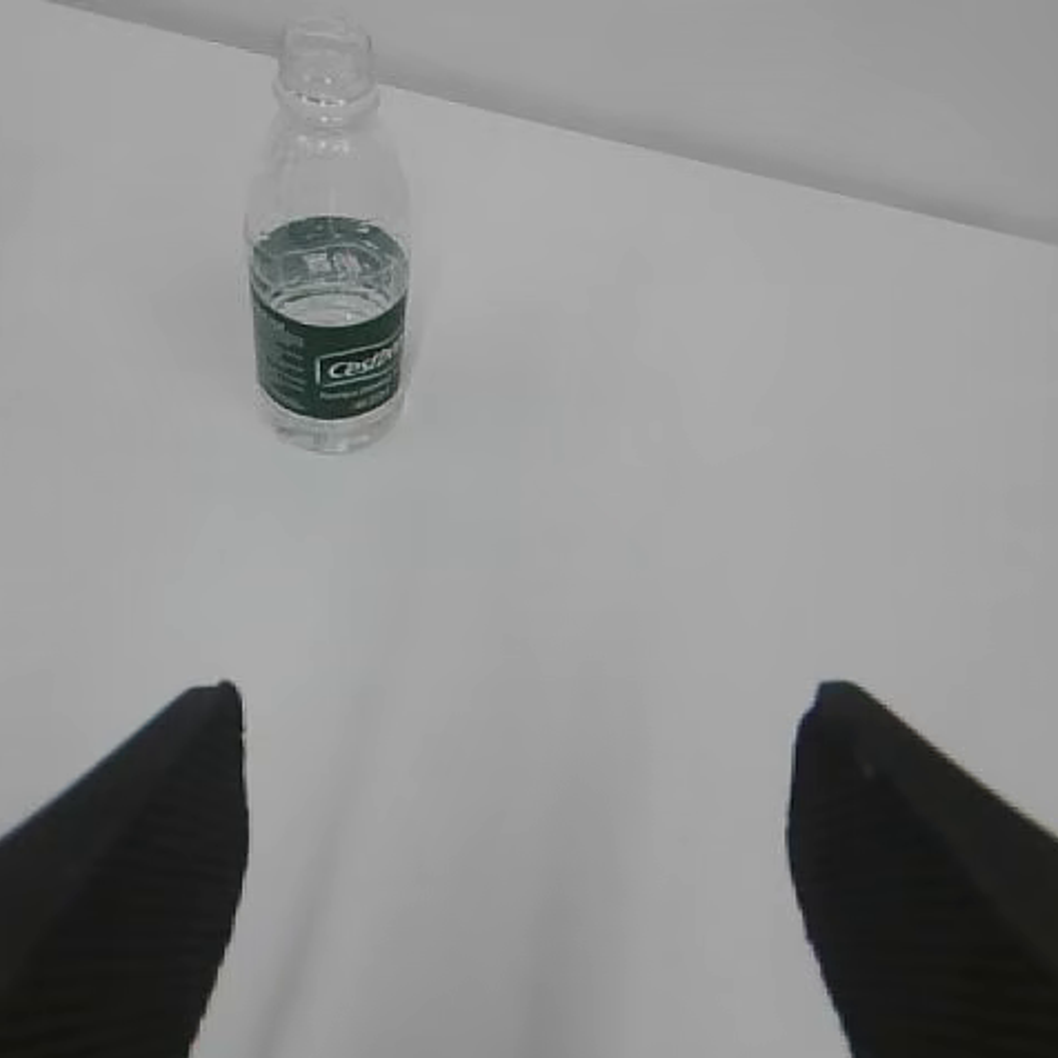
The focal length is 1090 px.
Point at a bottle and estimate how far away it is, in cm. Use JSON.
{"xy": [325, 227], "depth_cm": 38.1}
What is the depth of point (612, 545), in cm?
45.5
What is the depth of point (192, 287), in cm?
50.7
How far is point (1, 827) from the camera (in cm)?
35.3
